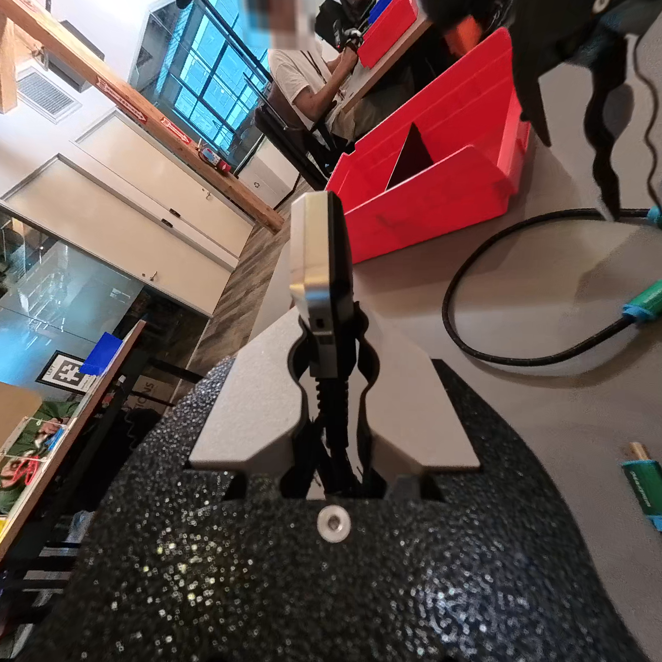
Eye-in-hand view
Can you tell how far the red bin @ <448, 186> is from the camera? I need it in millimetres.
About 297 mm.
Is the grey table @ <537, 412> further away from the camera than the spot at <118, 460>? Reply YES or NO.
NO
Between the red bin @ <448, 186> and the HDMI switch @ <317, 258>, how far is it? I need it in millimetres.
It comes to 283 mm.
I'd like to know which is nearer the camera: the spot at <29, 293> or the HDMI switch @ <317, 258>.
The HDMI switch @ <317, 258>, it seems.
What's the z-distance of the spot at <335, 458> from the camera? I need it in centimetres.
Roughly 11.2 cm from the viewpoint.
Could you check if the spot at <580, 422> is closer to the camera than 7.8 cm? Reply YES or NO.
NO
